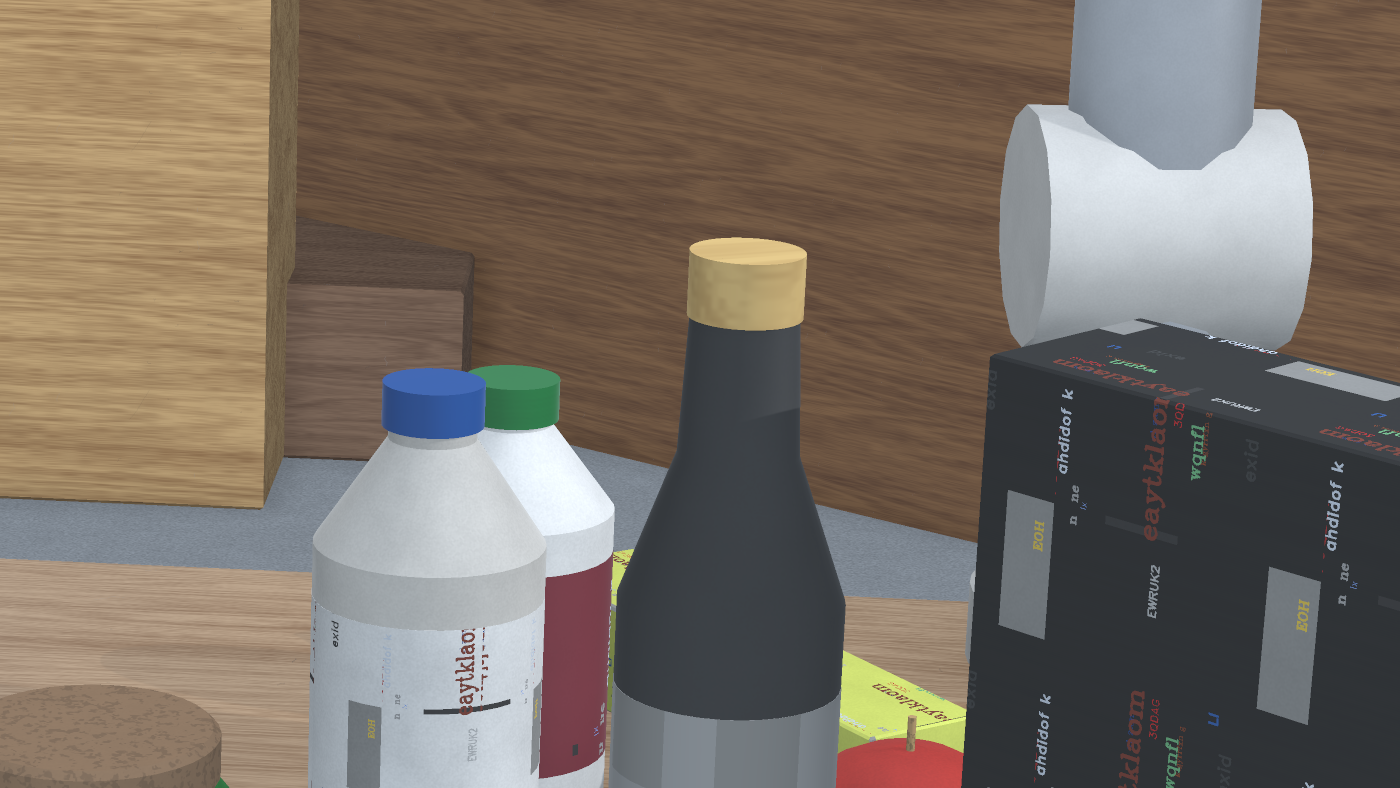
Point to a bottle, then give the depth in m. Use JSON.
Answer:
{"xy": [732, 557], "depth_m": 0.973}

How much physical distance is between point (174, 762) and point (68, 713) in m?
0.044

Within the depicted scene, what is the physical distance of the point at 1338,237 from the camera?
3.871m

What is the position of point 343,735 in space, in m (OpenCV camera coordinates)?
(-0.104, 0.099, 1.111)

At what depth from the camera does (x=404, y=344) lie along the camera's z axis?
4351 millimetres

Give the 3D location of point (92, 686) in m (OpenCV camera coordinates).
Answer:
(-0.164, 0.079, 1.031)

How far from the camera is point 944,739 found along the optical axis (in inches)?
47.69

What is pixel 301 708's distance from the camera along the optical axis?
1.304 m

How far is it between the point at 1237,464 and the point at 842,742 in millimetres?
324

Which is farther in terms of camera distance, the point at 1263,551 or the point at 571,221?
the point at 571,221

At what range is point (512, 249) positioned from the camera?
448.8cm

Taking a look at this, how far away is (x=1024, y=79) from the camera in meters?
4.046

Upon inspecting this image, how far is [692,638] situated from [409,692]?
0.152 meters

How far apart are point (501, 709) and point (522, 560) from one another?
44 millimetres

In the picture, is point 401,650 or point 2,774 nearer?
point 2,774

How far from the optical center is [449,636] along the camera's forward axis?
3.597 feet

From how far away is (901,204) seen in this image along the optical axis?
416.5cm

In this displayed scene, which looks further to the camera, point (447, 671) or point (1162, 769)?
point (447, 671)
